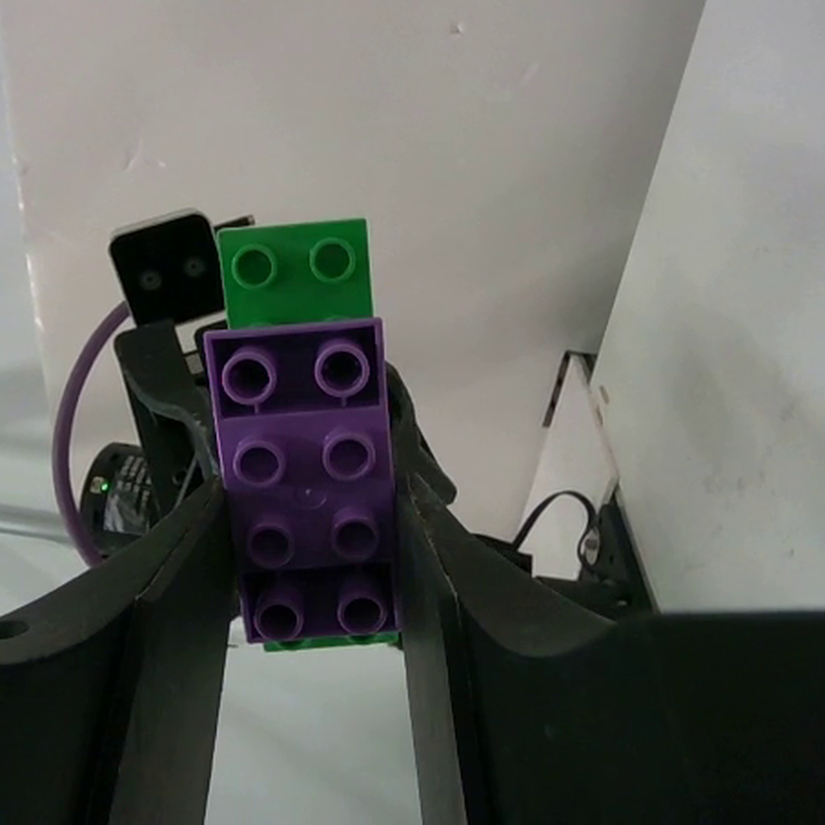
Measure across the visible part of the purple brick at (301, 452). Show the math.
Real size ≈ 6.3 cm
Endpoints: (291, 324), (317, 639)
Size in pixels = sqrt((317 - 291)^2 + (639 - 324)^2) = 316 px
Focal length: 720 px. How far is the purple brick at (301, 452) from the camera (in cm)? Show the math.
Distance = focal length * real size / size in pixels = 720 * 6.3 / 316 = 14.4 cm
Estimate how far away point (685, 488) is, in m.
0.423
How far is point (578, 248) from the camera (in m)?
0.658
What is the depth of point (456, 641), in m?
0.071
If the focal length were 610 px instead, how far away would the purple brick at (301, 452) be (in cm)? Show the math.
Distance = focal length * real size / size in pixels = 610 * 6.3 / 316 = 12.2 cm
